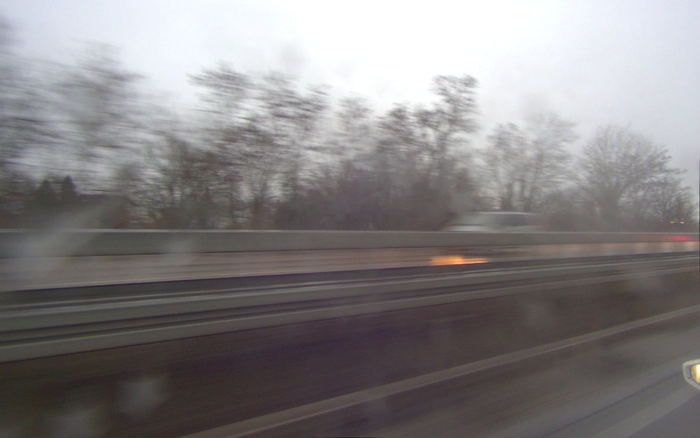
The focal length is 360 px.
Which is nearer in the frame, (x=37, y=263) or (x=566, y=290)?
(x=37, y=263)

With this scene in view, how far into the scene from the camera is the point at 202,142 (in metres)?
18.1

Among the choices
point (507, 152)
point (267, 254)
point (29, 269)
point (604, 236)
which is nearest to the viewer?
point (29, 269)

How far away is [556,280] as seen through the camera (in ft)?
17.8

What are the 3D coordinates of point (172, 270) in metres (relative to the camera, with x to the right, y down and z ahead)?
(-1.54, 0.40, 3.07)

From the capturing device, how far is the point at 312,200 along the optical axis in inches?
887

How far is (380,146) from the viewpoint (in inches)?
871

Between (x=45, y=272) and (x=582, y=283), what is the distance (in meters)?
7.55

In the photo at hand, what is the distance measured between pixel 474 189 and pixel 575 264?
23.4 metres

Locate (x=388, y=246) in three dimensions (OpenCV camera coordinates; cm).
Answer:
(41, 27, 410)

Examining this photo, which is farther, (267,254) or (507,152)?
(507,152)

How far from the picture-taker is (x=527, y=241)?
18.0 feet

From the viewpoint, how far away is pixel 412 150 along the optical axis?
23.0 meters

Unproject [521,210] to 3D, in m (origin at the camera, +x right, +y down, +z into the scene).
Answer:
(15.17, -0.93, 32.22)

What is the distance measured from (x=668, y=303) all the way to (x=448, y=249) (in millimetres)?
4845

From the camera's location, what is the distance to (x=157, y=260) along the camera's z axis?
113 inches

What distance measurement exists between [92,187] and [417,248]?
16.8 metres

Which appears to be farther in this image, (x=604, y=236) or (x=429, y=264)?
(x=604, y=236)

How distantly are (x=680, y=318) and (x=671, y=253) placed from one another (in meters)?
4.12

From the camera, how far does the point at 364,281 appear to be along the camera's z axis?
396 centimetres

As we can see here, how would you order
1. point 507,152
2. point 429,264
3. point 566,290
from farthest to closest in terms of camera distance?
point 507,152 → point 566,290 → point 429,264

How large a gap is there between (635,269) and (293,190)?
17536 mm

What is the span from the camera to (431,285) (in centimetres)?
420
